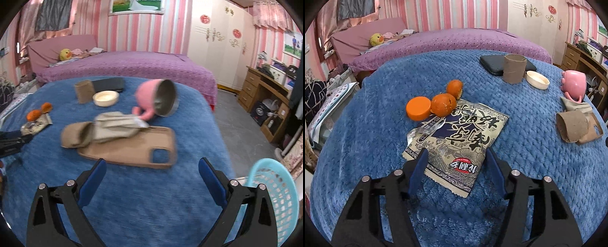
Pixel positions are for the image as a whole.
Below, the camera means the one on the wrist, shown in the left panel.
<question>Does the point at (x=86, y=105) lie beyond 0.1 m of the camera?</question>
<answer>yes</answer>
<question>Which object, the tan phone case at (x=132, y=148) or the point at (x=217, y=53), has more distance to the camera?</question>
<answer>point at (x=217, y=53)</answer>
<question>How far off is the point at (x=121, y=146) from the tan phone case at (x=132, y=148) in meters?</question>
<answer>0.018</answer>
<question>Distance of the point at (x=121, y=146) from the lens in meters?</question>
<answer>0.175</answer>
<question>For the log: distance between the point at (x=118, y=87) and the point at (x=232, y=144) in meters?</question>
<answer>1.056</answer>
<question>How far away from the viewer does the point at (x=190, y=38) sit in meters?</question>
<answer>1.640</answer>
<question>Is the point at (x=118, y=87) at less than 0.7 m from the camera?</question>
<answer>yes</answer>
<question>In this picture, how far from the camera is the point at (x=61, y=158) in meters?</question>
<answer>0.141</answer>
